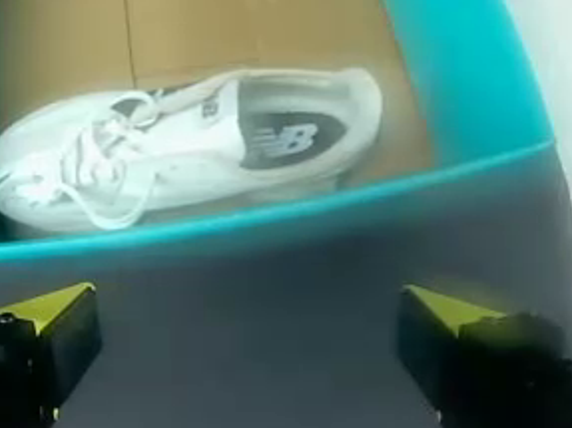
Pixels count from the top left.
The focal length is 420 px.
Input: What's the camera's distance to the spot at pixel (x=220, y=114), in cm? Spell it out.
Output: twenty-three centimetres
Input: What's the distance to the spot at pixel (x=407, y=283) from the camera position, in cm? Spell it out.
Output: thirty-seven centimetres
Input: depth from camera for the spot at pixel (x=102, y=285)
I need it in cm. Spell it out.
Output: thirty-two centimetres
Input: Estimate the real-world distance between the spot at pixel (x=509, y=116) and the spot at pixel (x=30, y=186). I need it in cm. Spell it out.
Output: thirty-four centimetres
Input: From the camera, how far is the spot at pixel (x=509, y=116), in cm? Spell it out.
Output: twenty-seven centimetres
